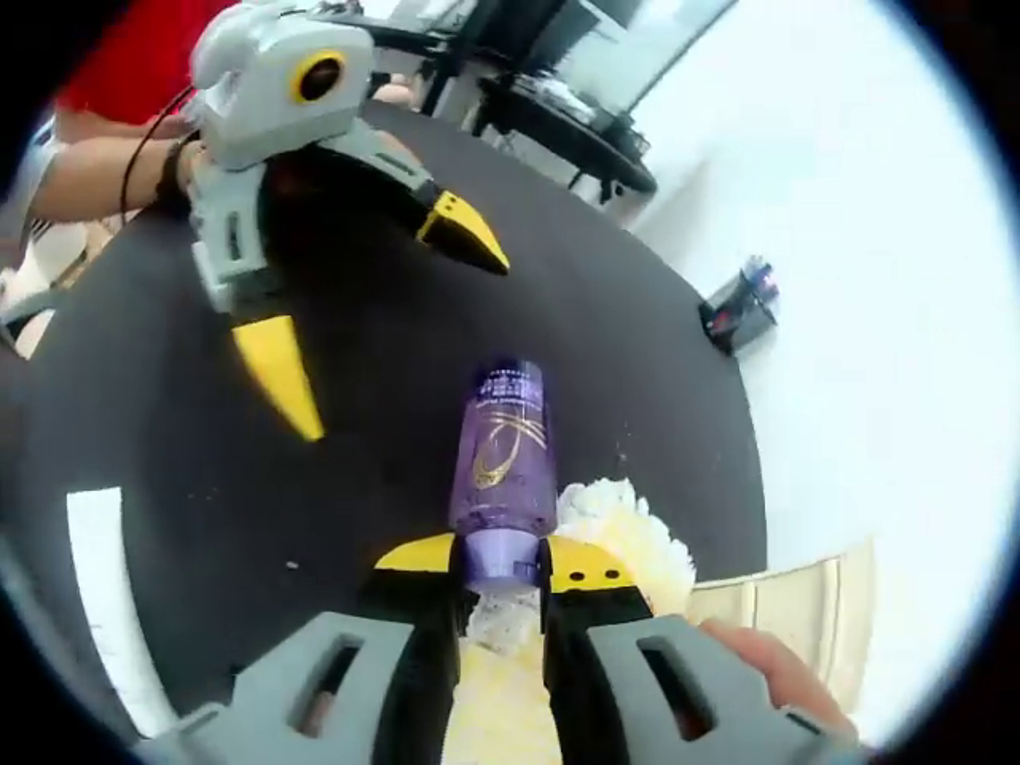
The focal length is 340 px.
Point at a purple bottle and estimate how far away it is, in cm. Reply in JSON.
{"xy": [504, 482], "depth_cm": 11.6}
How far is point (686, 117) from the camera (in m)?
0.86
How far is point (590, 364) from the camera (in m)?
0.25
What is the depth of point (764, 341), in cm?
41.0
